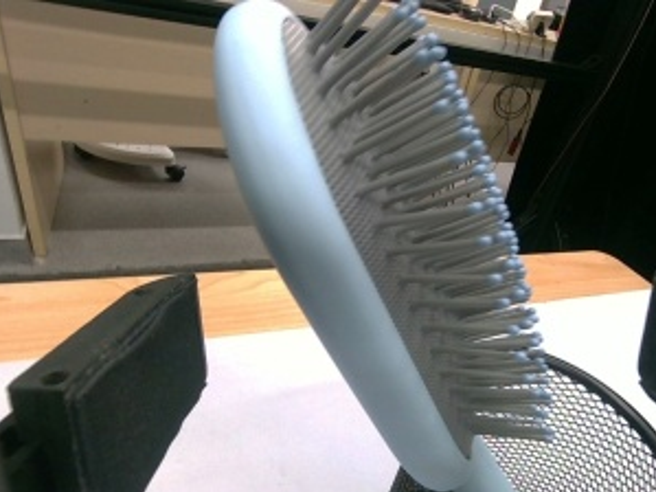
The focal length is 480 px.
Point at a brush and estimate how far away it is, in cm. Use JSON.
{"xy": [363, 163], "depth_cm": 7.5}
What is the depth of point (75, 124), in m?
1.13
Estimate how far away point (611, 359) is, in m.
0.35
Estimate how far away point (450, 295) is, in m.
0.09
